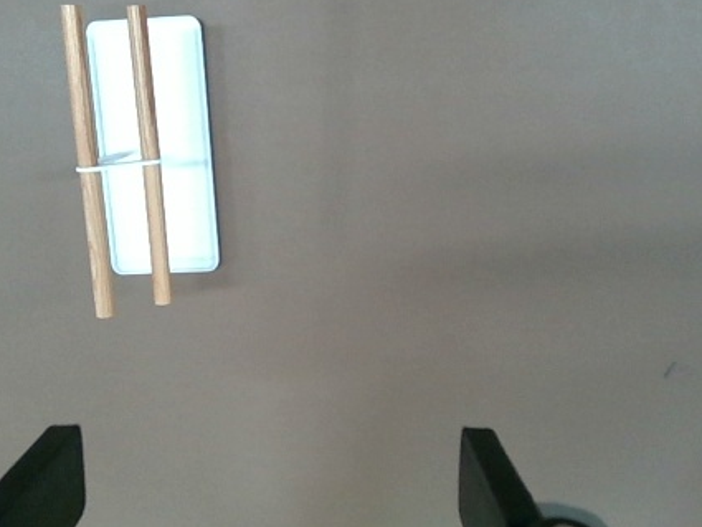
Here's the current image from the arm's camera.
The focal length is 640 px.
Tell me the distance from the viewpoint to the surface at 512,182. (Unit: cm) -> ~61.6 cm
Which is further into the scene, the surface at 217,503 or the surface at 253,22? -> The surface at 217,503
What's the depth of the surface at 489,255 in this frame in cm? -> ~63.4 cm
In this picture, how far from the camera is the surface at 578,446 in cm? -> ~68.8 cm
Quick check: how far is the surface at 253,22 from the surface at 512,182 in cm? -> ~28.6 cm
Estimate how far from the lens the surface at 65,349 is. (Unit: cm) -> ~64.4 cm
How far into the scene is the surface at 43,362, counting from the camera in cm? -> ~64.7 cm
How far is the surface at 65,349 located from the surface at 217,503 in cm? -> ~23.0 cm
